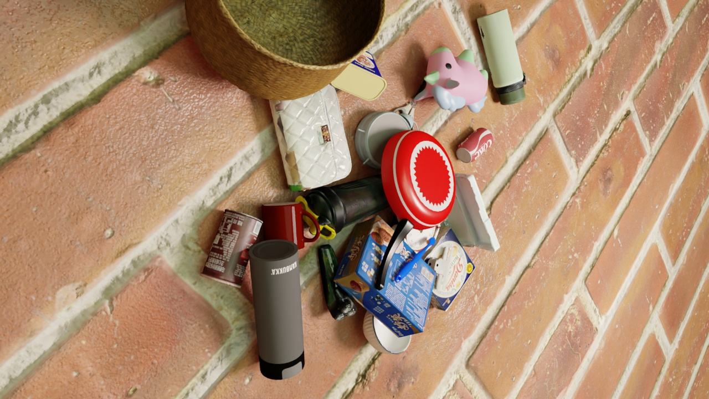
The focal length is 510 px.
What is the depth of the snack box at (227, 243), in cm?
87.3
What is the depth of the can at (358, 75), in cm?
99.5
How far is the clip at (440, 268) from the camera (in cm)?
114.4
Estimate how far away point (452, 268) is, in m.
1.181
